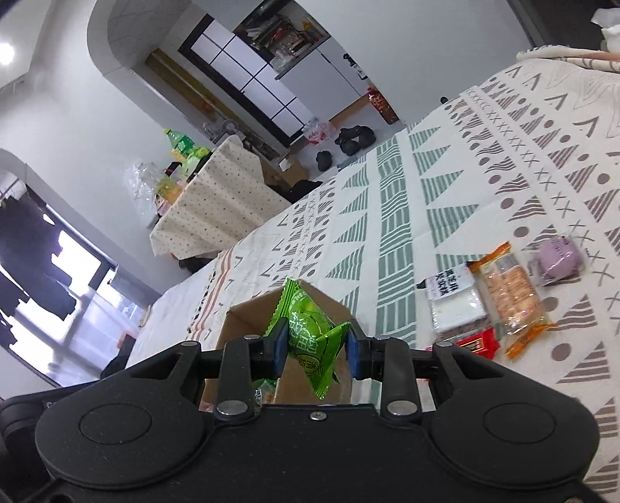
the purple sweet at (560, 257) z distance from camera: 17.5 cm.
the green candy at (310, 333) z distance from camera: 12.6 cm.
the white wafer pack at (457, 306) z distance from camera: 23.0 cm.
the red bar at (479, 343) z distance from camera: 19.7 cm.
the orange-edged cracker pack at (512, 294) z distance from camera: 19.2 cm.
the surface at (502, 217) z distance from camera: 26.7 cm.
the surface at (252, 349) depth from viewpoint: 9.4 cm.
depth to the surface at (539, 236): 22.0 cm.
